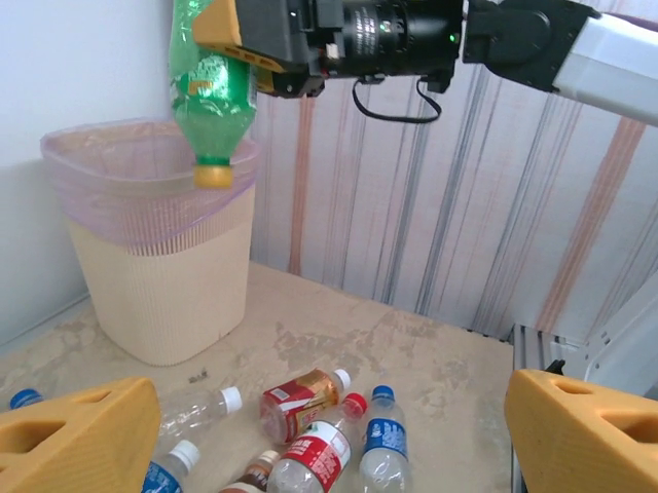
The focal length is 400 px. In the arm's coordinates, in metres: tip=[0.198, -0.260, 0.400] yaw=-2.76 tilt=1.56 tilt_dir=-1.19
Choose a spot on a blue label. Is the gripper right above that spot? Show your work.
Blue label: at (385, 433)
Spot straight below the gripper: below the image
Error right in the image ≈ 0.096 m
Error up in the image ≈ 0.249 m
Image right, in the arm's axes = (cos(yaw), sin(yaw)) = (cos(-2.76), sin(-2.76)) = (-0.928, -0.372)
Image up, in the arm's axes = (-sin(yaw), cos(yaw)) = (0.372, -0.928)
Move = error right × image right + error up × image up = 0.096 × (-0.928, -0.372) + 0.249 × (0.372, -0.928) = (0.004, -0.267) m
Target = tip + move = (0.198, -0.260) + (0.004, -0.267) = (0.202, -0.527) m
Distance to move = √(0.004² + (-0.267)²) = 0.267 m
Lined up (within 0.02 m)? 0.267 ≥ 0.02, so no
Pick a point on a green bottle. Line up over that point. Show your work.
Green bottle: at (213, 86)
Spot straight below the gripper: below the image
Error right in the image ≈ -0.083 m
Error up in the image ≈ 0.231 m
Image right, in the arm's axes = (cos(yaw), sin(yaw)) = (cos(-2.76), sin(-2.76)) = (-0.928, -0.372)
Image up, in the arm's axes = (-sin(yaw), cos(yaw)) = (0.372, -0.928)
Move = error right × image right + error up × image up = -0.083 × (-0.928, -0.372) + 0.231 × (0.372, -0.928) = (0.163, -0.183) m
Target = tip + move = (0.198, -0.260) + (0.163, -0.183) = (0.361, -0.443) m
Distance to move = √(0.163² + (-0.183)²) = 0.245 m
Lined up to begin with (within 0.02 m)? 0.245 ≥ 0.02, so no
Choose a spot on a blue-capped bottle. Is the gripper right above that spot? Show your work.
Blue-capped bottle: at (385, 471)
Spot straight below the gripper: below the image
Error right in the image ≈ 0.090 m
Error up in the image ≈ 0.204 m
Image right, in the arm's axes = (cos(yaw), sin(yaw)) = (cos(-2.76), sin(-2.76)) = (-0.928, -0.372)
Image up, in the arm's axes = (-sin(yaw), cos(yaw)) = (0.372, -0.928)
Move = error right × image right + error up × image up = 0.090 × (-0.928, -0.372) + 0.204 × (0.372, -0.928) = (-0.008, -0.223) m
Target = tip + move = (0.198, -0.260) + (-0.008, -0.223) = (0.190, -0.483) m
Distance to move = √((-0.008)² + (-0.223)²) = 0.223 m
Lined up (within 0.02 m)? 0.223 ≥ 0.02, so no
